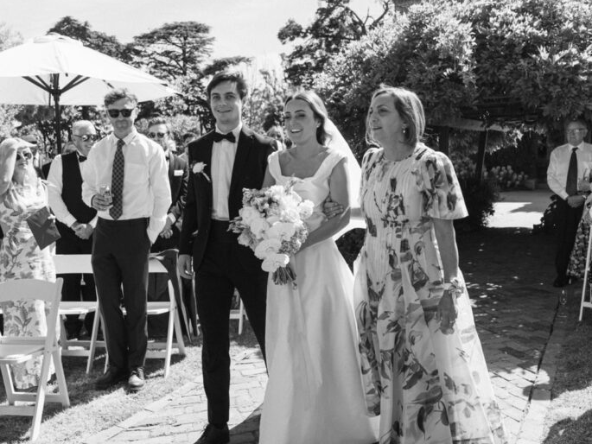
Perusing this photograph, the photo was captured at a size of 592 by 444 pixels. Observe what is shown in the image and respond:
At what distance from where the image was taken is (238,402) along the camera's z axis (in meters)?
5.15

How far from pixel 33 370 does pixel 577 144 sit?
801cm

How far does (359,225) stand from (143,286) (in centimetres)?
243

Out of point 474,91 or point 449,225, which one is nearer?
point 449,225

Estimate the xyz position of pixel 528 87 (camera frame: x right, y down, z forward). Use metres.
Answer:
(3.38, -1.96, 9.06)

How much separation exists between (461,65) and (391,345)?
6.74 metres

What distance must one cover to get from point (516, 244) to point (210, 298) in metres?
10.3

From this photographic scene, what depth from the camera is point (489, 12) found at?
9658 millimetres

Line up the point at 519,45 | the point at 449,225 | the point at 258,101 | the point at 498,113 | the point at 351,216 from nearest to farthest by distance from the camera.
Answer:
1. the point at 449,225
2. the point at 351,216
3. the point at 519,45
4. the point at 498,113
5. the point at 258,101

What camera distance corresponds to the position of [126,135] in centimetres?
566

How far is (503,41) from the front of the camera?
30.5ft

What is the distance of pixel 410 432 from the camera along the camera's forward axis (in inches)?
134

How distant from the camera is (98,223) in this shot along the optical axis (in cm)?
567

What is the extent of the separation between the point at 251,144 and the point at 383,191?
1.07 metres

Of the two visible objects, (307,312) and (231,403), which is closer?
(307,312)

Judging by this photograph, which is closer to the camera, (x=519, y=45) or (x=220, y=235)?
(x=220, y=235)

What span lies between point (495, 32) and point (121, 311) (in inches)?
275

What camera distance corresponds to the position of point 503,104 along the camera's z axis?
10153 millimetres

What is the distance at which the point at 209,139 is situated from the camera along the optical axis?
4.18 meters

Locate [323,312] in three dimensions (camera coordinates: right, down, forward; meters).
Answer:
(0.17, 0.55, 3.75)

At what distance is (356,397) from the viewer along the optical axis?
12.7 feet

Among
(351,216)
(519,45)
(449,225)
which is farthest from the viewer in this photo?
(519,45)

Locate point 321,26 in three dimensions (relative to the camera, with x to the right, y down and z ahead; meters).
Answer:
(1.48, -11.57, 36.54)
